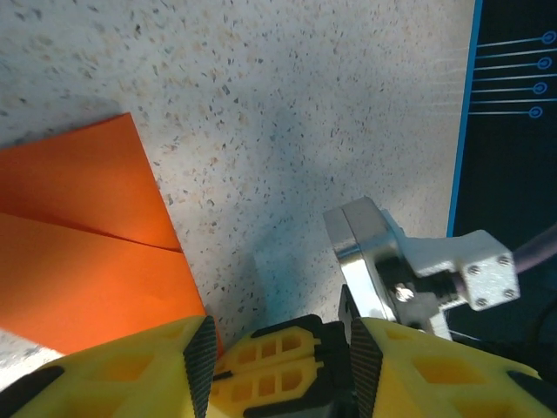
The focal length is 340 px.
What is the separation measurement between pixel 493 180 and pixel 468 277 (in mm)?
575

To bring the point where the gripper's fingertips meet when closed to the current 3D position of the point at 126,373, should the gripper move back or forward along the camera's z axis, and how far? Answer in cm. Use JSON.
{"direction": "back", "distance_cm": 2.1}

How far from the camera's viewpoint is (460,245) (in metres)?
0.118

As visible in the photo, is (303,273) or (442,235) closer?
(303,273)

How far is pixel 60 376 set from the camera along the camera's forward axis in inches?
2.39

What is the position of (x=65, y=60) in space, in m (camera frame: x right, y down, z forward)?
(-0.066, -0.046, 0.104)

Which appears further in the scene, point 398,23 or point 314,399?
point 398,23

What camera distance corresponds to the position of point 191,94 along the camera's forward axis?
0.141 meters

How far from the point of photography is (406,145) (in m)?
0.354

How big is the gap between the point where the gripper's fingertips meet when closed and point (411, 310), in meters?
0.052

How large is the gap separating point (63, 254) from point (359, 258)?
0.325 ft

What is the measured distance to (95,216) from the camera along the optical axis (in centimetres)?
11.4

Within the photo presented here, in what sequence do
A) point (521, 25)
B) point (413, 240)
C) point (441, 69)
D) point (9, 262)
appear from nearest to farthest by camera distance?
point (9, 262), point (413, 240), point (441, 69), point (521, 25)

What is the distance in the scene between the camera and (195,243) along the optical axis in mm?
154

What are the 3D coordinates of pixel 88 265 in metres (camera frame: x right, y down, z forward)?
(-0.065, 0.019, 0.114)

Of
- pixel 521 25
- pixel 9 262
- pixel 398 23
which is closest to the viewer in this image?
pixel 9 262

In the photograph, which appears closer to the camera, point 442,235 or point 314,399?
point 314,399

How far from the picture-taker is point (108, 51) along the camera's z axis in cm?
11.3

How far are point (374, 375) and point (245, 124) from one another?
12.8 centimetres

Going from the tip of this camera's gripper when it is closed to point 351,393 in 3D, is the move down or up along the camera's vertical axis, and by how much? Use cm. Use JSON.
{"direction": "down", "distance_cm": 4.0}

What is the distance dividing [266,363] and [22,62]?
14.8 centimetres

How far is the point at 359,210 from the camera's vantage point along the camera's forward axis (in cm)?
14.4

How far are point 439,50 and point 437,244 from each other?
365mm

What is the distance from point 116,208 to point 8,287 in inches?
1.51

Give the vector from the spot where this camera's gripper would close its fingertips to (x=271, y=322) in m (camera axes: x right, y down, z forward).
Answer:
(-0.005, 0.037, 0.118)

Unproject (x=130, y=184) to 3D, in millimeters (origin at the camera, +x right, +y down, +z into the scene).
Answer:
(-54, -9, 123)

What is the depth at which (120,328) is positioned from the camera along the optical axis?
4.95 inches
